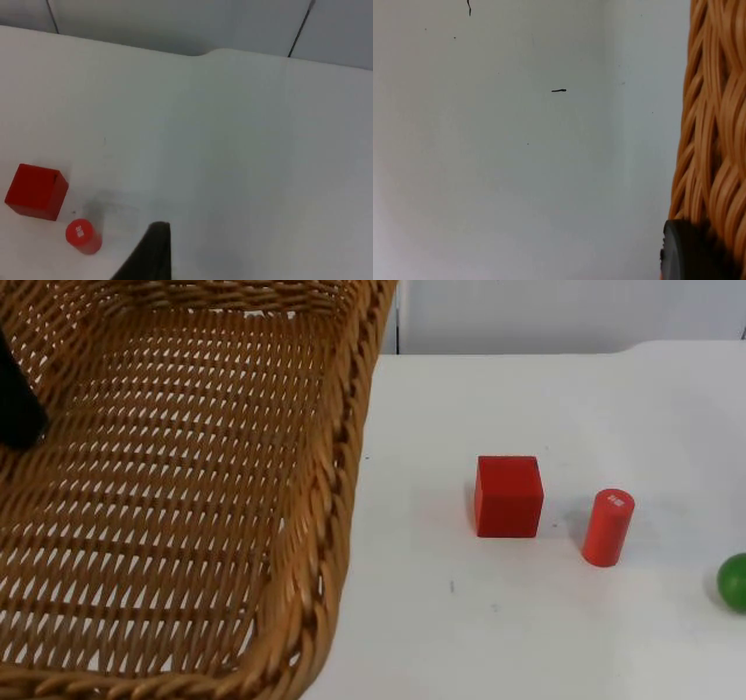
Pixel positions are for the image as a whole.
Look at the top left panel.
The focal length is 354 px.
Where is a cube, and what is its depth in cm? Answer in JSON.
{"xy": [36, 192], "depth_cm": 41.0}
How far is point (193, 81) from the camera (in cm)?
55.5
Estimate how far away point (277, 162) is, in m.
0.50
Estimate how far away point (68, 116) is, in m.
0.51
